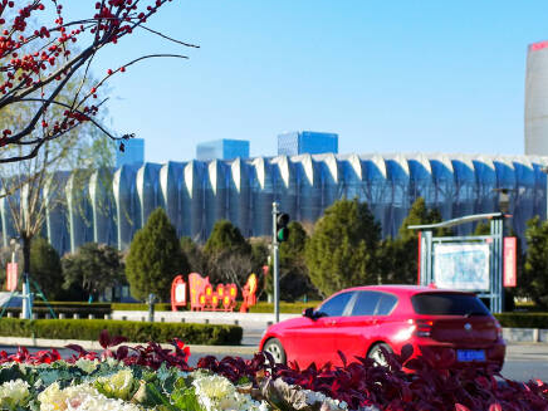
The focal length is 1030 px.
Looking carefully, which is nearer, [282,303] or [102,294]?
[282,303]

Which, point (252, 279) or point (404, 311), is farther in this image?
point (252, 279)

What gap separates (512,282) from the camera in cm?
2800

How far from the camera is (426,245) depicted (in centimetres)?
3062

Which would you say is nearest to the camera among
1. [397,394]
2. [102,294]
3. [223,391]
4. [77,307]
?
[223,391]

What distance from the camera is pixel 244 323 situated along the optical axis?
4024cm

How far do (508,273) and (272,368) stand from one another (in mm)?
23533

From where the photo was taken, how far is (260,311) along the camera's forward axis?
4479cm

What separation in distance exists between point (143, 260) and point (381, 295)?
38806 mm

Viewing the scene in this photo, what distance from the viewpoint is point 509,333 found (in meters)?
31.0

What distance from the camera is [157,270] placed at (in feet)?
171

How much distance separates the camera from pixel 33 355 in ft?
23.9

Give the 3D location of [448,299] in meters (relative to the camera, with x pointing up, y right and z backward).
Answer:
(-1.24, 2.29, -14.04)

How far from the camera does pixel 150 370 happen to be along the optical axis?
5382 millimetres

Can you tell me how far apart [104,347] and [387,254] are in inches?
1845

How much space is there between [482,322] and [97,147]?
2131cm

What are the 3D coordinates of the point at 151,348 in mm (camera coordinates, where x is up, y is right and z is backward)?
(-869, -744, -6256)

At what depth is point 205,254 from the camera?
55.5m

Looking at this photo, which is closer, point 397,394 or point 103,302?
point 397,394

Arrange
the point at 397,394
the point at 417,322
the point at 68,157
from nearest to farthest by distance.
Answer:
the point at 397,394
the point at 417,322
the point at 68,157

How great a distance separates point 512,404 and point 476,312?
31.0ft

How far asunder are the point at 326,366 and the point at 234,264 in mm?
48522

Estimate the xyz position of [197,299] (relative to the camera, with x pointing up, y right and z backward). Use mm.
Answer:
(-4123, -3343, -45262)
